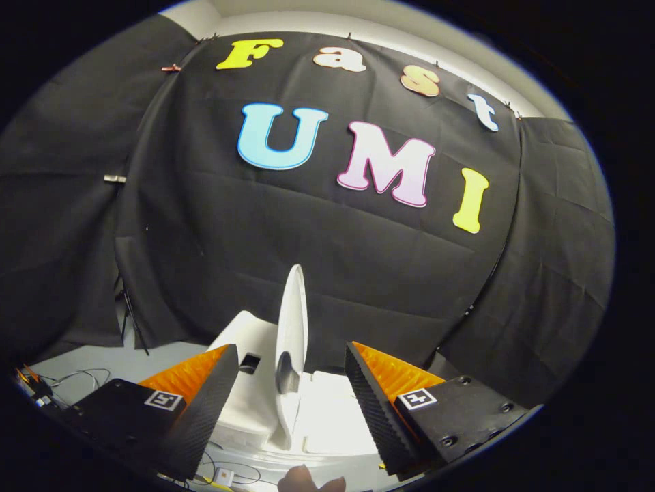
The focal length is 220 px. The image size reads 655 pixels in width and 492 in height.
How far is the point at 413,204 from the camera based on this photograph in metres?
0.800

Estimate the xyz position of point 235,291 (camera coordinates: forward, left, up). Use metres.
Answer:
(0.819, 0.362, -0.207)

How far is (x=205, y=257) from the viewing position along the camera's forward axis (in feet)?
2.555

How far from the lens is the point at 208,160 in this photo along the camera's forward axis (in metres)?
0.698

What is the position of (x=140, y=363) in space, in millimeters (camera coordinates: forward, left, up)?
(675, 928, -689)

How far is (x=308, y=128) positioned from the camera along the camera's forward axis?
2.341ft

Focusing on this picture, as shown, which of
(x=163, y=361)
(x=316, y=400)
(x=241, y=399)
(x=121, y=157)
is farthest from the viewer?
(x=163, y=361)

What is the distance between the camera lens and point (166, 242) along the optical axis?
2.458ft

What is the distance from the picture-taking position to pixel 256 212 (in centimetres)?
75.9

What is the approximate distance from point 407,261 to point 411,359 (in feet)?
2.122

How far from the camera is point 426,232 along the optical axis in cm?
82.5

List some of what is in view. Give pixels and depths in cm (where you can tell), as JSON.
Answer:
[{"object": "white toilet", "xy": [323, 417]}, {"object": "thin stand leg", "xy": [134, 321], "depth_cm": 71.6}, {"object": "white cistern", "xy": [248, 335], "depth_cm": 46.0}]

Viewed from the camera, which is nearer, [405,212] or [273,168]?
[273,168]

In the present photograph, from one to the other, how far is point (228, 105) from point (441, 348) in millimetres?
1682

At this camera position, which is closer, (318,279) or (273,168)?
(273,168)

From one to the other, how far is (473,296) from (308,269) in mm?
841

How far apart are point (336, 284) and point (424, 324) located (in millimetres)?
502

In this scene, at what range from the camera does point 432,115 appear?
73.1cm
